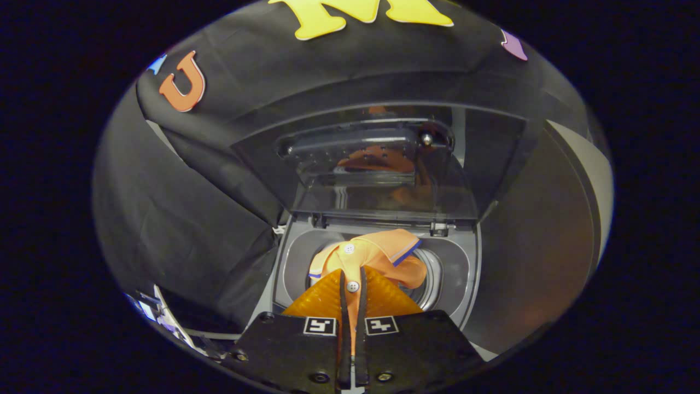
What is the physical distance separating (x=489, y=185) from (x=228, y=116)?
725 millimetres

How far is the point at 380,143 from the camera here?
6.16 inches

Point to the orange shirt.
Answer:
(378,251)

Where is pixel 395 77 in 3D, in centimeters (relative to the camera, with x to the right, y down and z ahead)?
(10.0, -34.3, 32.7)

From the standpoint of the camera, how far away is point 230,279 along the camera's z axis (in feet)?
3.075

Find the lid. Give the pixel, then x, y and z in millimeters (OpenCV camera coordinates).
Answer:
(382, 164), at (29, -42, 183)

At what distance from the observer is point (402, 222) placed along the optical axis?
11.05 inches

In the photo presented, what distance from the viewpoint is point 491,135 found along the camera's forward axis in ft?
0.381

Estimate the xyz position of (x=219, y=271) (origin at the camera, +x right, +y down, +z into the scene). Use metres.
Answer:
(-0.947, 0.582, 0.844)

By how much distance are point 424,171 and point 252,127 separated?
23.02 inches

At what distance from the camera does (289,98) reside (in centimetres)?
39.5

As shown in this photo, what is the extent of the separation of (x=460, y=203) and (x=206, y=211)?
1.030 metres

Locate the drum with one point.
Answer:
[430, 278]

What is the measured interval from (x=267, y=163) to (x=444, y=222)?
282 mm

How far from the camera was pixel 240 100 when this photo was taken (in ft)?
1.227

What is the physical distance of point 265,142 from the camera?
181mm

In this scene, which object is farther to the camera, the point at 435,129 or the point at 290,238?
the point at 290,238

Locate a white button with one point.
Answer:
(353, 287)

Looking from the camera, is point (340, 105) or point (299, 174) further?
point (340, 105)

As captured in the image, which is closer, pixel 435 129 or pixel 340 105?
pixel 435 129

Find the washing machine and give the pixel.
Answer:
(460, 274)

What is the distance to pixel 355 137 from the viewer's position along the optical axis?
158mm
